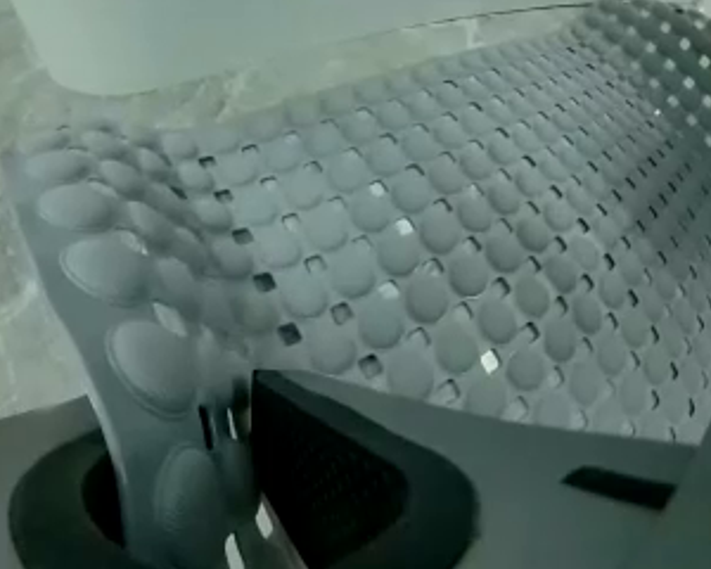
**Would point (x=465, y=46) be farther from the viewpoint than point (x=295, y=280)?**
yes

**What is the distance between the camera and point (x=470, y=136)? Roughly is fine. Reply in plain English.**
The depth is 9 inches.

**What's the range from the camera to point (x=188, y=1)? Roughly is fine. Reply in plain English.**
6 inches from the camera.

**Looking at this photo, what's the depth of point (x=479, y=373)? Roughly is fine. Reply in plain English.**
I'd estimate 7 inches.

**Need depth of point (x=67, y=43) from the camera. Roughly is fine. Reply in plain English.**
I'd estimate 6 inches.

